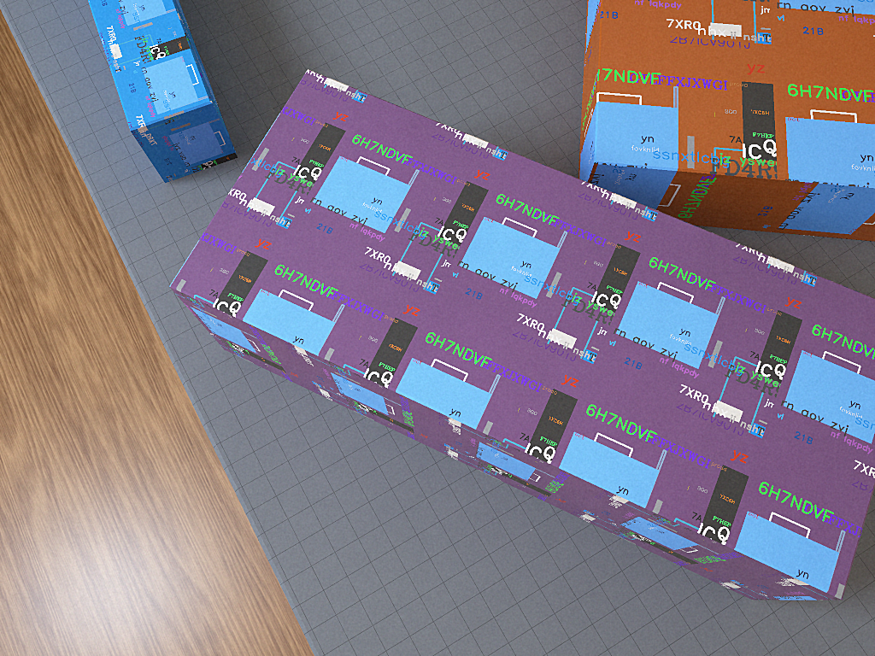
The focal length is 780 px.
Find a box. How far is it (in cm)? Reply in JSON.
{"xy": [552, 338], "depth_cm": 27.7}
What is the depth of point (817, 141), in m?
0.336
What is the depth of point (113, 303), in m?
1.119
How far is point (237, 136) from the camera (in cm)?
39.6
